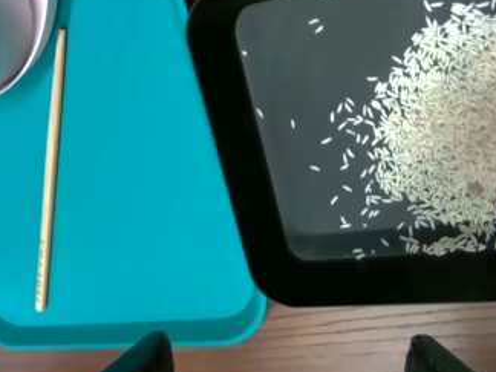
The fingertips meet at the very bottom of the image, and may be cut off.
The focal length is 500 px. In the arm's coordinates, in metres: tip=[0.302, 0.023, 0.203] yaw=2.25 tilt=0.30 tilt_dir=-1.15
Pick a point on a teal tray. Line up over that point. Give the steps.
Teal tray: pixel (149, 264)
Going straight down, the gripper lands at: (393, 120)
Offset right in the image ≈ -0.172 m
Offset up in the image ≈ -0.124 m
Image right, in the arm's axes = (cos(yaw), sin(yaw)) = (cos(2.25), sin(2.25)) = (-0.628, 0.778)
Image up, in the arm's axes = (-sin(yaw), cos(yaw)) = (-0.778, -0.628)
Move = offset right × image right + offset up × image up = -0.172 × (-0.628, 0.778) + (-0.124) × (-0.778, -0.628) = (0.204, -0.056) m
Target = tip + move = (0.302, 0.023) + (0.204, -0.056) = (0.506, -0.033) m
Distance to move = √(0.204² + (-0.056)²) = 0.212 m
Lined up already (within 0.02 m)? 0.212 ≥ 0.02, so no
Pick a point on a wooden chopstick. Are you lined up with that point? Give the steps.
Wooden chopstick: pixel (62, 40)
Going straight down, the gripper lands at: (393, 120)
Offset right in the image ≈ -0.219 m
Offset up in the image ≈ 0.038 m
Image right, in the arm's axes = (cos(yaw), sin(yaw)) = (cos(2.25), sin(2.25)) = (-0.628, 0.778)
Image up, in the arm's axes = (-sin(yaw), cos(yaw)) = (-0.778, -0.628)
Move = offset right × image right + offset up × image up = -0.219 × (-0.628, 0.778) + 0.038 × (-0.778, -0.628) = (0.108, -0.194) m
Target = tip + move = (0.302, 0.023) + (0.108, -0.194) = (0.410, -0.171) m
Distance to move = √(0.108² + (-0.194)²) = 0.222 m
Lined up (within 0.02 m)? 0.222 ≥ 0.02, so no
